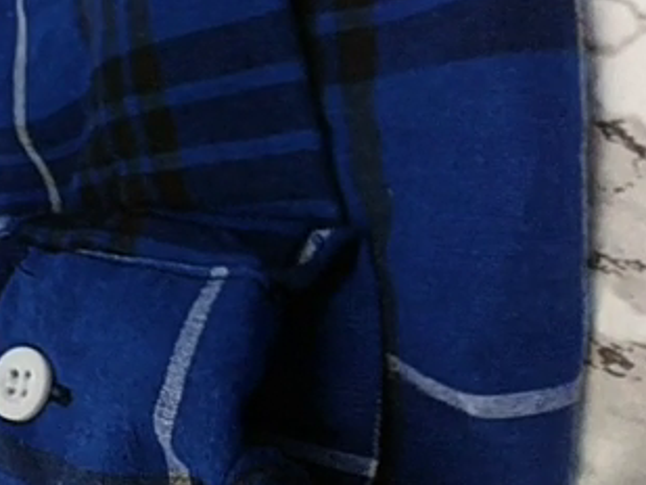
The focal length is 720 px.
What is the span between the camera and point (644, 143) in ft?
0.273

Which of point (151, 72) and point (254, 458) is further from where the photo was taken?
point (151, 72)

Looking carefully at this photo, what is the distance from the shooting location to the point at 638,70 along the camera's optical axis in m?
0.083

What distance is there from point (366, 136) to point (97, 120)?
0.179 ft

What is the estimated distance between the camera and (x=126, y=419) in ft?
0.315

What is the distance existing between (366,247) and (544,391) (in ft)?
0.101

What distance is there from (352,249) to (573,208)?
1.21 inches

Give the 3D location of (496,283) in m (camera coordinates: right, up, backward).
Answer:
(0.021, -0.005, -0.087)

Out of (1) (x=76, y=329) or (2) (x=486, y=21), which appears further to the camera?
(1) (x=76, y=329)

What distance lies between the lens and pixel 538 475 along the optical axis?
0.293 ft

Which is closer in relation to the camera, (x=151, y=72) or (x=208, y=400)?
(x=208, y=400)

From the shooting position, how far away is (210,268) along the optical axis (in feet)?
0.323

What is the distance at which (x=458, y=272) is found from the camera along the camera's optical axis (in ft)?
0.294

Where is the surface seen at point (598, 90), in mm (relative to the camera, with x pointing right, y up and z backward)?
(36, 18, -87)

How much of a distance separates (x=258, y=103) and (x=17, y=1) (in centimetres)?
8.8

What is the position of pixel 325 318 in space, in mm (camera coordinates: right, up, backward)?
(0, -11, -101)

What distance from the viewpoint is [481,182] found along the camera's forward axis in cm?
8.7

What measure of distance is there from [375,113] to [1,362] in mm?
72

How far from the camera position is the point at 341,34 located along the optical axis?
0.316ft

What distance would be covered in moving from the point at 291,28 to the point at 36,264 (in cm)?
5.7

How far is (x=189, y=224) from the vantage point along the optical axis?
0.109m
